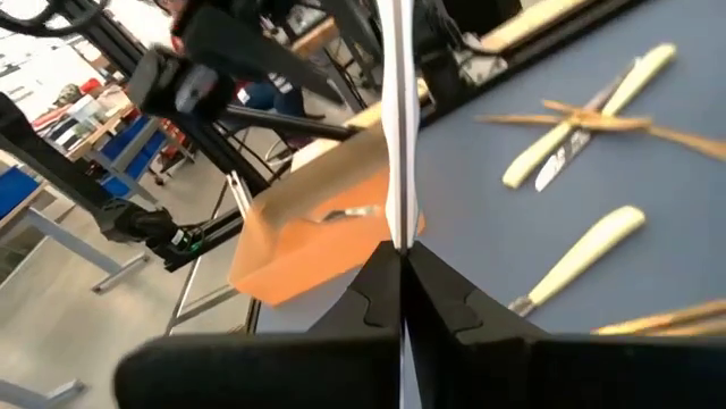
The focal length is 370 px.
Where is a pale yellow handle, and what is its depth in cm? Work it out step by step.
Position in the image: (624, 220)
Opposite edges: (528, 296), (637, 209)
Span in pixels = sqrt((637 - 528)^2 + (296 - 209)^2) = 139 px
Actual span: about 10.9 cm
Distance = focal length * actual span / span in pixels = 370 * 10.9 / 139 = 29.0 cm
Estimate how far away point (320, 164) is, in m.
0.566
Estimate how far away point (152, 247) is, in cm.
70.7
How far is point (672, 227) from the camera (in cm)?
27.5
